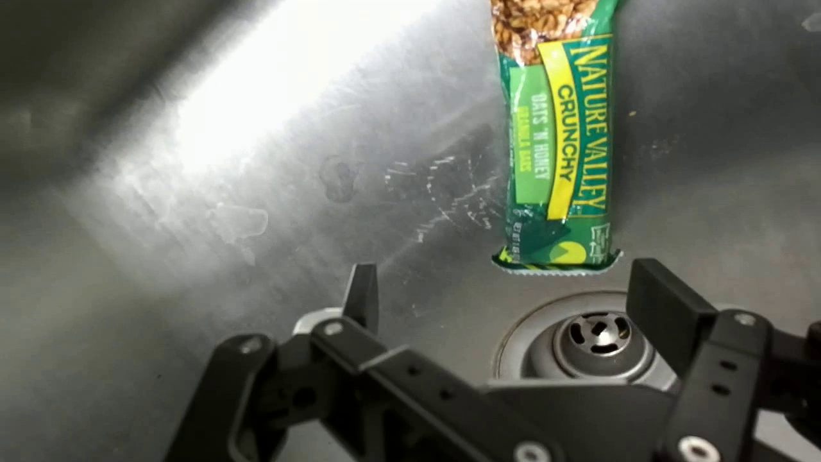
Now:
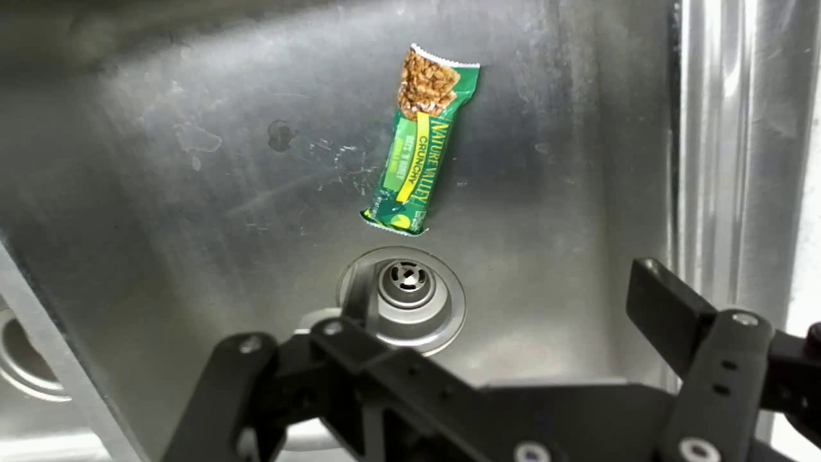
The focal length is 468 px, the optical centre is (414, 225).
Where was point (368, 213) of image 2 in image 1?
[506, 255]
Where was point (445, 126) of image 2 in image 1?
[600, 50]
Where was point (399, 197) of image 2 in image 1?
[552, 213]
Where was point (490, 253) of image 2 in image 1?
[757, 263]
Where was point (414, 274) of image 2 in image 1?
[609, 328]
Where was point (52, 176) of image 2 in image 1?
[44, 335]
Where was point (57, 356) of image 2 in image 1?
out of view
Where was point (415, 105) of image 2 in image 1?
[531, 35]
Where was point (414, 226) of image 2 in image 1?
[595, 255]
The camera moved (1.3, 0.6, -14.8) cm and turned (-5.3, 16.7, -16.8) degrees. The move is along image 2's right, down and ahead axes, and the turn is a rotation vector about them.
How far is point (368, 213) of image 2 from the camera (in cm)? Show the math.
Match in image 1: (506, 255)
Lens distortion: small
Without the rotation = (506, 255) rotated by (5.3, -16.7, 16.8) degrees = (364, 217)
Shift in x = 364 − 368 = -4 px, too small to triangulate
Depth ≈ 35.7 cm
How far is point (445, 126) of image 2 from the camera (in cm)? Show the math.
Match in image 1: (600, 50)
Lens distortion: small
Without the rotation = (600, 50) rotated by (5.3, -16.7, 16.8) degrees = (505, 56)
Shift in y = 56 − 126 = -70 px
Pixels from centre = 56 − 225 = -169 px
Depth = (focal length × move down − pixels from centre × move ahead) ÷ shift = (468 × 0.6 − (-169) × (-14.8)) ÷ (-70) = (280.8 − 2501.2) ÷ (-70) = -2220.4 ÷ (-70) = 31.7 cm
